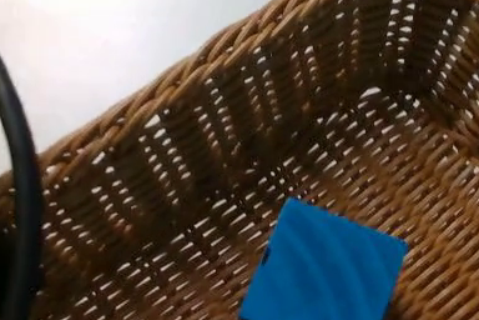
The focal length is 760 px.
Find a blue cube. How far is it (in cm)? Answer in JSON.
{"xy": [319, 291], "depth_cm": 27.1}
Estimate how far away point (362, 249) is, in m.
0.278
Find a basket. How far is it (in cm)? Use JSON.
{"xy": [394, 94], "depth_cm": 42.7}
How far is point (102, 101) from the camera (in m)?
0.473
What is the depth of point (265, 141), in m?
0.398
